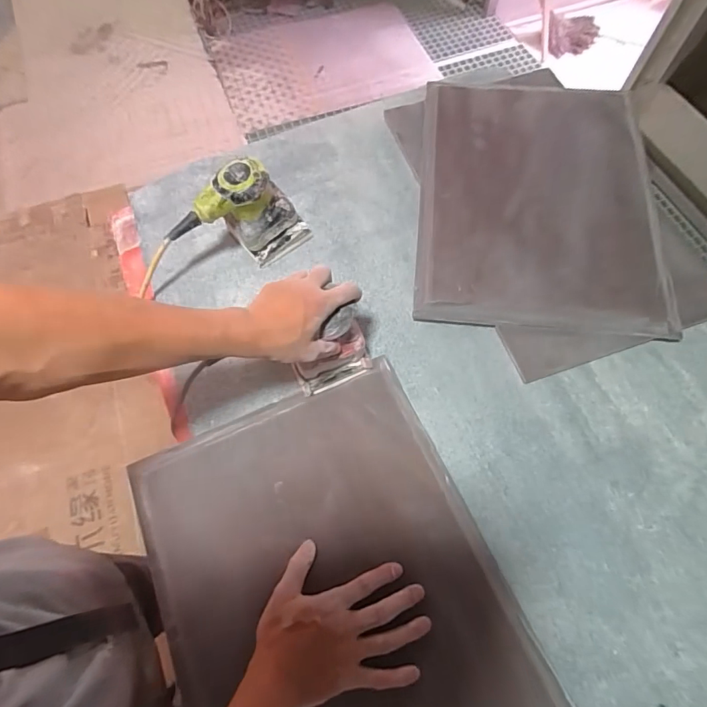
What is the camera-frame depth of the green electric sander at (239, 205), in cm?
65.3
